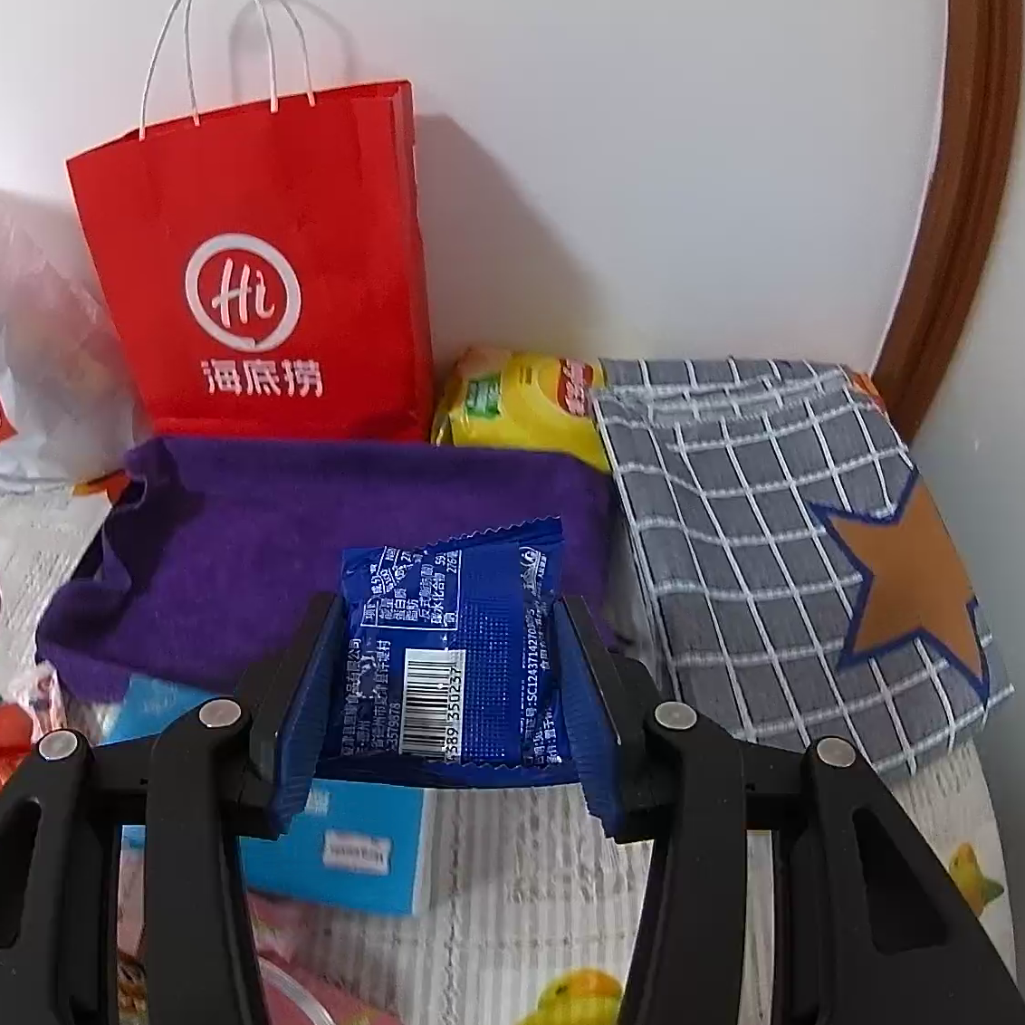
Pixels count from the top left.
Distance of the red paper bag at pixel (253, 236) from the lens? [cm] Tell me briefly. About 29.9 centimetres.
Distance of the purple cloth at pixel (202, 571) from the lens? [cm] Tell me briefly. About 34.6 centimetres.
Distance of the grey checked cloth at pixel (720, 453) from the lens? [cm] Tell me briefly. About 37.2 centimetres.
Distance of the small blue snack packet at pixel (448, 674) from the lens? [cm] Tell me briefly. About 10.0 centimetres.
